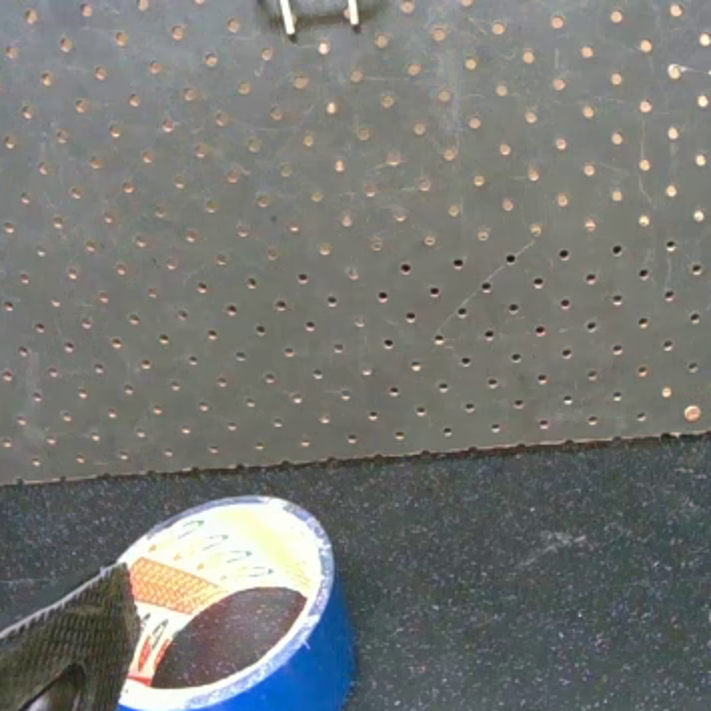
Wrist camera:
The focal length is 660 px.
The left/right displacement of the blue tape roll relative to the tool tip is 0.043m left.
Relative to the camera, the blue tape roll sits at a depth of 0.206m.
